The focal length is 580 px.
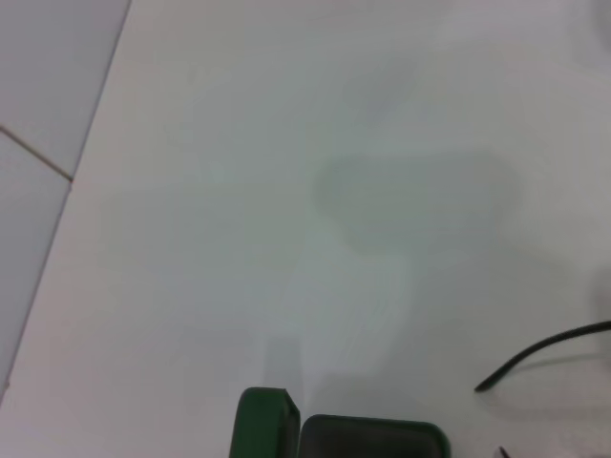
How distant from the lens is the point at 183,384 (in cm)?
29.4

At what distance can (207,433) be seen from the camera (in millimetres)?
279

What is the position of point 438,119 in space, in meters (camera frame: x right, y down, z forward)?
(0.073, -0.058, 0.305)

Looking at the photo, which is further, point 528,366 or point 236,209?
point 236,209

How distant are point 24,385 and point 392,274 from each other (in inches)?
8.41

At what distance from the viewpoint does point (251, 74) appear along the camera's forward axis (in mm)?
363

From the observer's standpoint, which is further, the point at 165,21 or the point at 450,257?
the point at 165,21

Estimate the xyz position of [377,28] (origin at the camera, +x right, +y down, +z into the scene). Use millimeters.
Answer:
(46, -119, 343)

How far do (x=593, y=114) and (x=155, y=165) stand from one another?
243 mm

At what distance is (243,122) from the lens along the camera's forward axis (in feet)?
1.148

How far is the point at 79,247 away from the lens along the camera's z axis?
0.353m

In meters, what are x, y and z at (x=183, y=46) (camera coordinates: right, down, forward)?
(-0.078, -0.125, 0.395)

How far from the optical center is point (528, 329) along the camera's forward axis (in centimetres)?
24.9

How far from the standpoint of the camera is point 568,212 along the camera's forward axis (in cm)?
26.3

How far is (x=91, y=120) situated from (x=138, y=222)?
0.309 ft

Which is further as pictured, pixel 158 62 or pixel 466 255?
pixel 158 62

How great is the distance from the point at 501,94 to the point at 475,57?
0.092 feet

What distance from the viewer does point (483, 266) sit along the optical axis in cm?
26.6

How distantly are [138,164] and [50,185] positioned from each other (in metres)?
0.055

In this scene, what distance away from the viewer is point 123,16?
42.6 centimetres

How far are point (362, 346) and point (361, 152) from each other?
0.347ft
